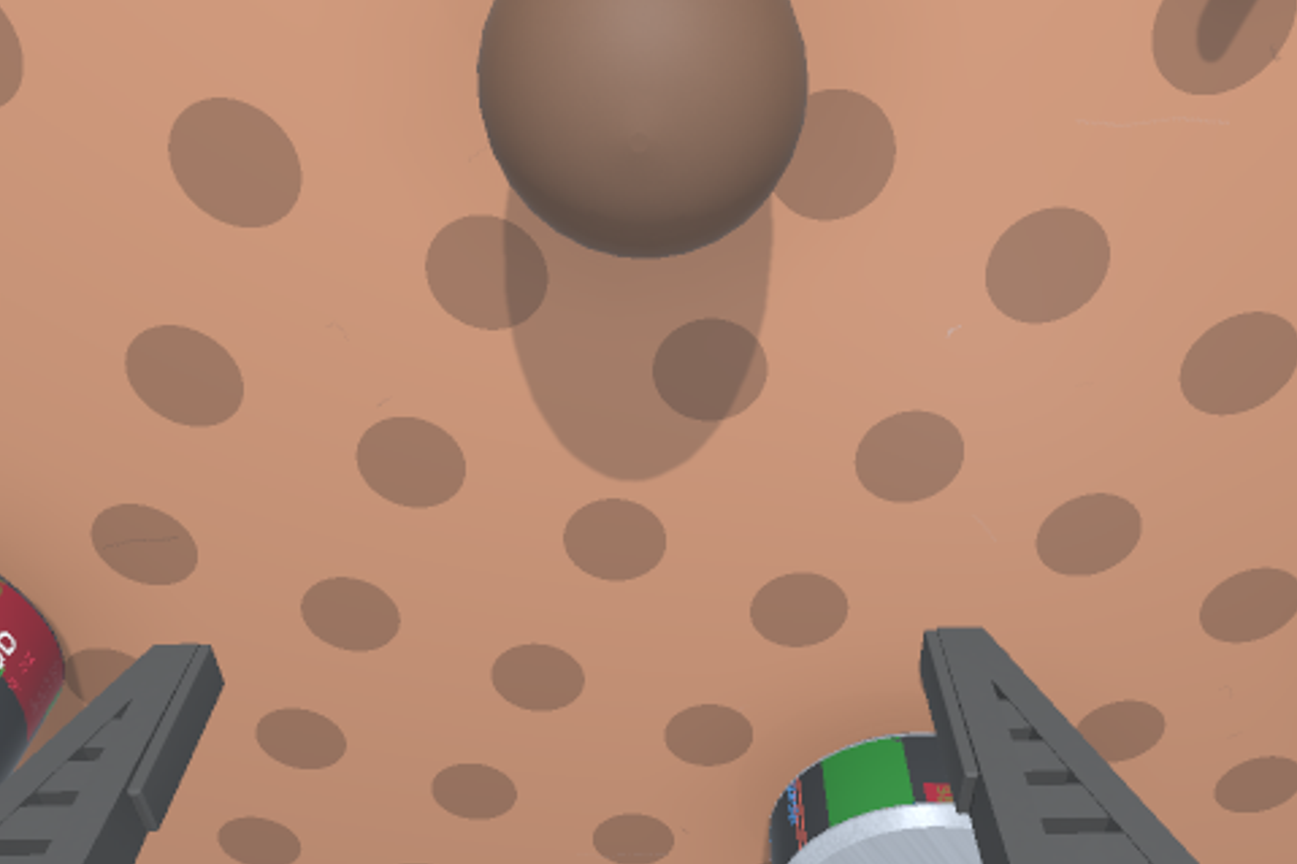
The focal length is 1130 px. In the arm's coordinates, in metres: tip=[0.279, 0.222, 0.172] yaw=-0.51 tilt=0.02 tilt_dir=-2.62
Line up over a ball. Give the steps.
Ball: at (643, 82)
Spot straight below the gripper: (621, 198)
Gap right in the picture ≈ 0.005 m
Gap up in the picture ≈ 0.019 m
Picture right, in the arm's axes = (cos(yaw), sin(yaw)) = (cos(-0.51), sin(-0.51)) = (0.873, -0.488)
Picture up, in the arm's axes = (-sin(yaw), cos(yaw)) = (0.488, 0.873)
Move = gap right * picture right + gap up * picture up = 0.005 * (0.873, -0.488) + 0.019 * (0.488, 0.873) = (0.014, 0.014) m
Target = tip + move = (0.279, 0.222) + (0.014, 0.014) = (0.293, 0.236) m
Length of the move = sqrt(0.014^2 + 0.014^2) = 0.01980 m
Lined up before the move (within 0.02 m)? 0.01980 < 0.02, so yes
